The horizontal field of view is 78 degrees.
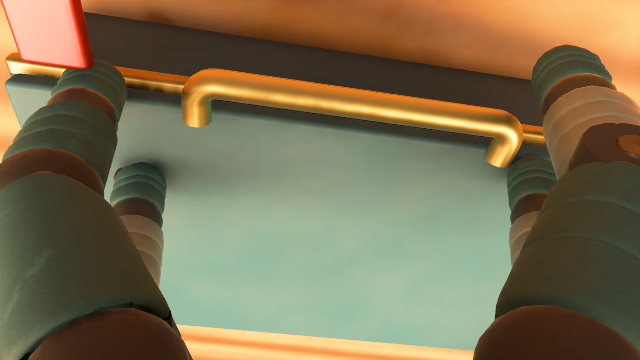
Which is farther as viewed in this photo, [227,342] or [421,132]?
[227,342]

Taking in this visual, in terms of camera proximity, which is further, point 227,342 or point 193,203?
point 227,342

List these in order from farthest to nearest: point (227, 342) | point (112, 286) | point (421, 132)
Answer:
1. point (227, 342)
2. point (421, 132)
3. point (112, 286)

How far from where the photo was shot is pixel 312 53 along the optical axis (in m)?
0.164

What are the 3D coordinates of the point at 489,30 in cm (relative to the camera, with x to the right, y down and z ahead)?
(7.1, -6.2, 16.6)

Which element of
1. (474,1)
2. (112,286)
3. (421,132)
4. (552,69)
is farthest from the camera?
(474,1)

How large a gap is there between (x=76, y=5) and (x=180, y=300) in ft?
0.462

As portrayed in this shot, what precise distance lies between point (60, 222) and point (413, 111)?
3.30 inches

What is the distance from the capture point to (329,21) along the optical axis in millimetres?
164

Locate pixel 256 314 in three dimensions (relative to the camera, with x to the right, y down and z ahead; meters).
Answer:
(-0.032, 0.068, 0.201)

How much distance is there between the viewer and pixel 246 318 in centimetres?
20.4

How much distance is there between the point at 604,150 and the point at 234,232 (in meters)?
0.128

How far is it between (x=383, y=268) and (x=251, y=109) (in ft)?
0.303

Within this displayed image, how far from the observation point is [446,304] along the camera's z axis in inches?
7.62

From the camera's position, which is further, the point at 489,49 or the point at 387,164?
the point at 489,49

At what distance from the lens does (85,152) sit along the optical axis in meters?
0.080

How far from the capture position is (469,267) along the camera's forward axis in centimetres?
17.5

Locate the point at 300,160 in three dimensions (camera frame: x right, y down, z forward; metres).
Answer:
(-0.007, -0.007, 0.138)

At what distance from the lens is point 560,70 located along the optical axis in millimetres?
99

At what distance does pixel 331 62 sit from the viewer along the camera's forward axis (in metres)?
0.160

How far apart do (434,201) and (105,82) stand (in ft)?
0.375

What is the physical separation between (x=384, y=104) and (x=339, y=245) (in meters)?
0.077

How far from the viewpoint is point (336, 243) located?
166 millimetres
